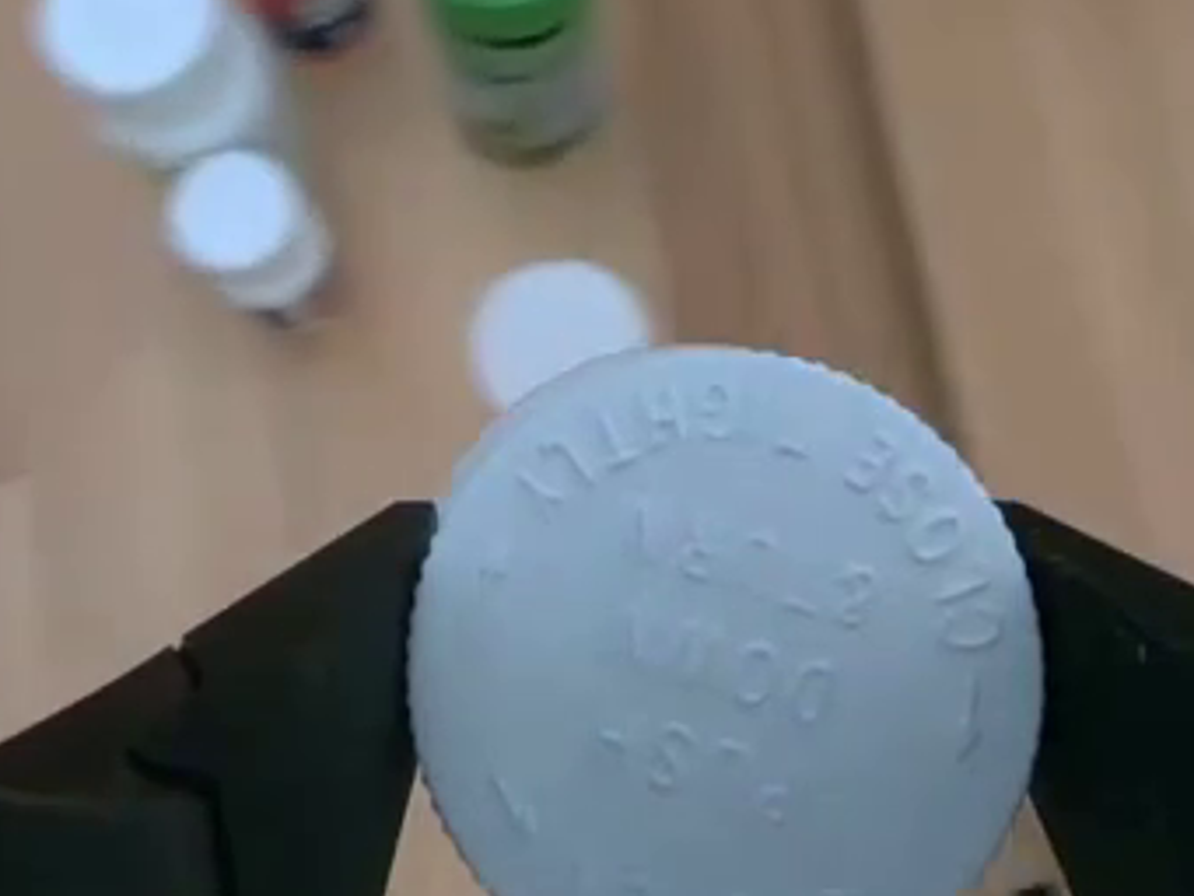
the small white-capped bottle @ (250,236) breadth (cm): 3.4
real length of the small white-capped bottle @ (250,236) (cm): 4.9
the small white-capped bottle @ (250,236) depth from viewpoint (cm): 29.0
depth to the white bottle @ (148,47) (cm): 27.3
